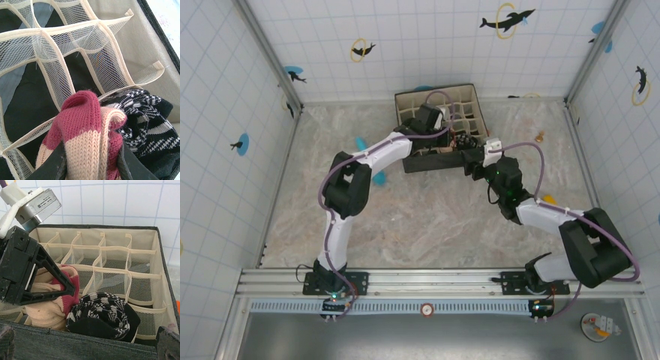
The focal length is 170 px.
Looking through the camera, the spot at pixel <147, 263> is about 37 cm away.
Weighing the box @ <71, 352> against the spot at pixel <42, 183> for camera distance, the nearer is the box @ <71, 352>.
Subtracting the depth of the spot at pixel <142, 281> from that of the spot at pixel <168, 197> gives 9 cm.
